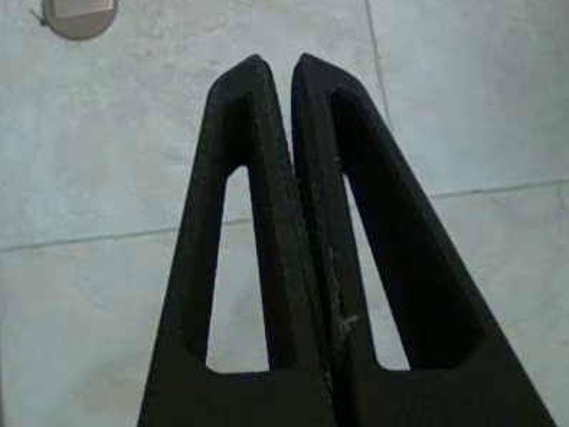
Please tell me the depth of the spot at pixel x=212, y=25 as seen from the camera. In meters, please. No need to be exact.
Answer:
0.71 m
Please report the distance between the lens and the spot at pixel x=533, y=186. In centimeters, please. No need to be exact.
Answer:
70 cm
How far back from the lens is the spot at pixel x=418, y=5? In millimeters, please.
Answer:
719 mm
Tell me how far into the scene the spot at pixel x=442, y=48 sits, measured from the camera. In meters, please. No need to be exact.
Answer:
0.71 m
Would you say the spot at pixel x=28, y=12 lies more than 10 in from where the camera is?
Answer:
Yes
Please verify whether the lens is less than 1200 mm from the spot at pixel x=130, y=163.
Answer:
Yes
